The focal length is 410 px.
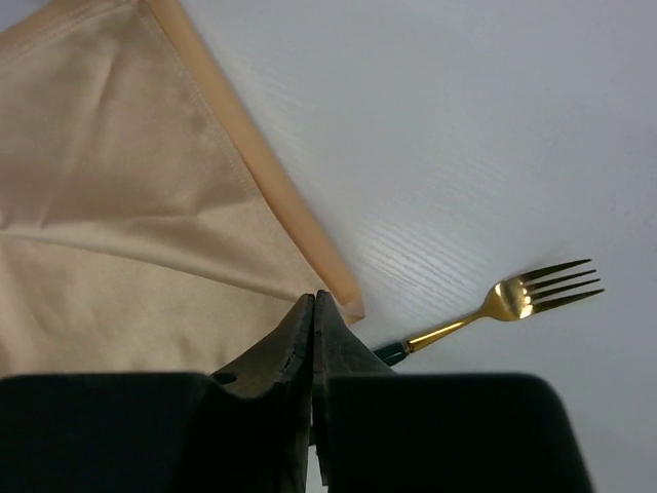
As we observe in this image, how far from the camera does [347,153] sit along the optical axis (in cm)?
23.8

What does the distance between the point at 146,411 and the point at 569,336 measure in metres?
0.255

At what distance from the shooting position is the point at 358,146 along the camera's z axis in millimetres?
238

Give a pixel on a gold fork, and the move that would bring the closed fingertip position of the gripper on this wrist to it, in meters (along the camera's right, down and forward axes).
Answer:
(514, 301), offset (0.111, 0.011, 0.084)

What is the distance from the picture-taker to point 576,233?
0.234m

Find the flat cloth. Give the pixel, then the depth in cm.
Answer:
[123, 206], 24.0 cm

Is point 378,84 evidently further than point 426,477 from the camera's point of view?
Yes

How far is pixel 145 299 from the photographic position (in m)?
0.239

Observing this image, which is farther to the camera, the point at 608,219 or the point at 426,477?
the point at 608,219

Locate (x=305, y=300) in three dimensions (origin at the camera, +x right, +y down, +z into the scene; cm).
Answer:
(-0.8, 1.7, 13.4)

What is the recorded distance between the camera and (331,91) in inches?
9.39

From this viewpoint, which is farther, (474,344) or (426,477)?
(474,344)

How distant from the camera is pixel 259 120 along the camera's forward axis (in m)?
0.240

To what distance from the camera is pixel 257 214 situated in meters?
0.239

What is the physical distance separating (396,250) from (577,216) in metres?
0.107

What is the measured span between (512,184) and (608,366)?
11.9 centimetres

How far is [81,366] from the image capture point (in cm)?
23.8

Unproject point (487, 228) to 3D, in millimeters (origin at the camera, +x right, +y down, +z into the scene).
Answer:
(91, -12, 235)

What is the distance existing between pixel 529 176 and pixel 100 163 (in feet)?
0.832
